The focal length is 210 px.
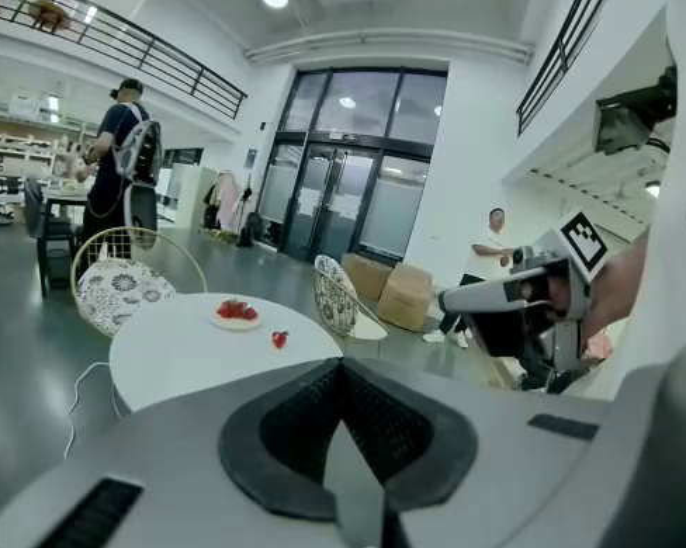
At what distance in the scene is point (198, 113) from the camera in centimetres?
316.9

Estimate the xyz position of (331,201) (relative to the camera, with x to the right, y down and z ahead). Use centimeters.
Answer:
(-23.4, -143.9, 405.4)

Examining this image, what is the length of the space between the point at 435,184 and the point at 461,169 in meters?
0.506

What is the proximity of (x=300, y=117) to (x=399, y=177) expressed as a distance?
266.0 centimetres

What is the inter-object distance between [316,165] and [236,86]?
3004 mm

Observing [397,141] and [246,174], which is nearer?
[397,141]

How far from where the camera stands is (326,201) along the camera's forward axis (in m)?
4.071

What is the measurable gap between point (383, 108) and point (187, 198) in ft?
15.564

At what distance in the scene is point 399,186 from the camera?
3598 mm

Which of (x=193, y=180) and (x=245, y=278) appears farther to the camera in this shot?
(x=193, y=180)

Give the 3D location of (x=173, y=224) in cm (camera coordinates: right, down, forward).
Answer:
(-417.5, -116.3, 428.3)

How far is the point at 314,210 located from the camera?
4.160 metres

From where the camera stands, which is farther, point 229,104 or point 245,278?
point 229,104

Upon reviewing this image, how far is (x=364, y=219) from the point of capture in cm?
388.0

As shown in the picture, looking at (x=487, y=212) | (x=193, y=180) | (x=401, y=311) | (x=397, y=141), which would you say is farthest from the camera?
(x=193, y=180)

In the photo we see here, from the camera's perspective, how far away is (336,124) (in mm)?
3729

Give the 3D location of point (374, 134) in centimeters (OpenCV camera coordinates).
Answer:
(62.3, -265.1, 352.8)

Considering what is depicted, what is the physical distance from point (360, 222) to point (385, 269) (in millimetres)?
1197

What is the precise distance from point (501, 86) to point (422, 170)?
2.176m

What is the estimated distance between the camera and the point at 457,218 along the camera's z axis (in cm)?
304.3

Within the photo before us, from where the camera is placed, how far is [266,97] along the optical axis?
3.785 m

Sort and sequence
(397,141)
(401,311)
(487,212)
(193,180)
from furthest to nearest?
(193,180), (397,141), (487,212), (401,311)

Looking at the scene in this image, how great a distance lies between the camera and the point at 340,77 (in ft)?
11.608
